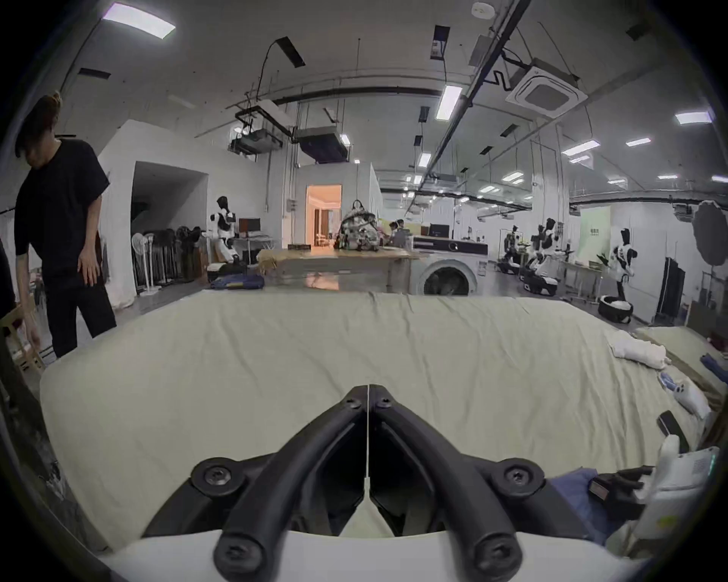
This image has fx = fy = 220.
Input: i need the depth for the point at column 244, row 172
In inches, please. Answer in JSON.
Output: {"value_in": 185.4}
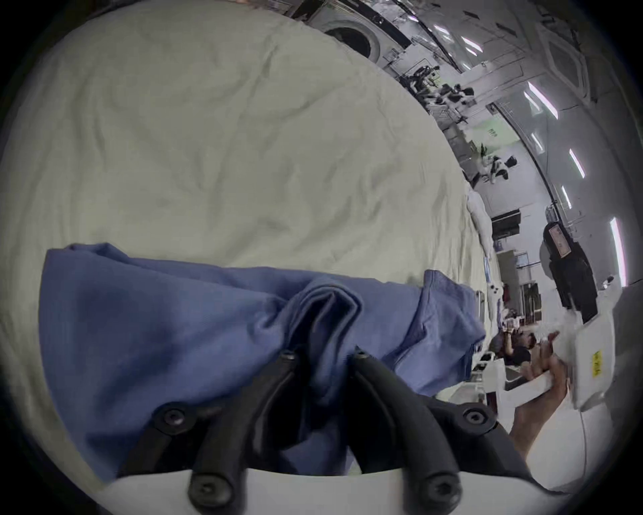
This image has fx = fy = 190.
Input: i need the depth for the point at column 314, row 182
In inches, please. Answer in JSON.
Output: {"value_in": 5.9}
